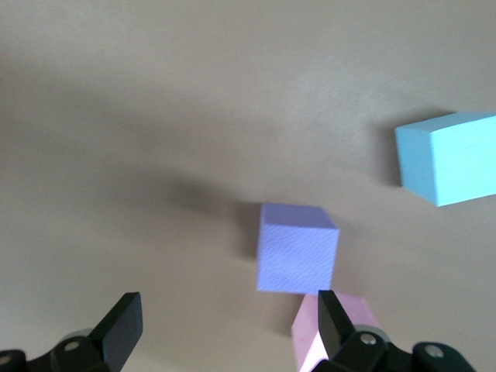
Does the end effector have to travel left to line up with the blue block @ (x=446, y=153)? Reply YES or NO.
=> NO
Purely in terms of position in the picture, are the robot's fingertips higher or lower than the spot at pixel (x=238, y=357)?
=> higher
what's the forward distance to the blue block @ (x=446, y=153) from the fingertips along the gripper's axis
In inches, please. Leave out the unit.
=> 2.6
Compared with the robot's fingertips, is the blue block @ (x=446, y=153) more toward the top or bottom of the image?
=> top
